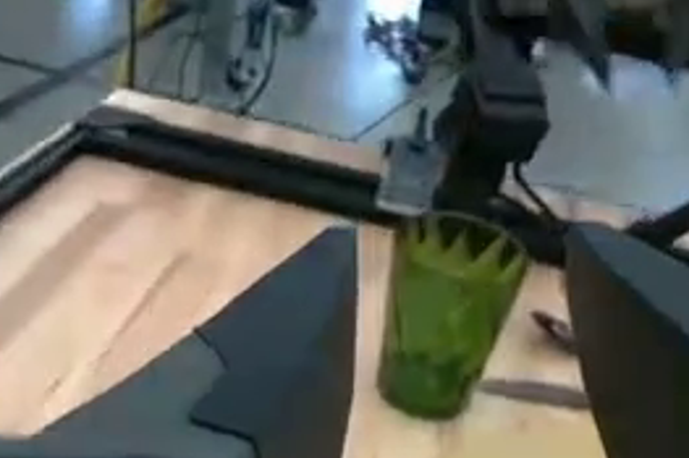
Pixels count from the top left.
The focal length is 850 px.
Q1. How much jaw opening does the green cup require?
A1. 7.2 cm

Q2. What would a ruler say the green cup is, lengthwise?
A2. 13.4 cm

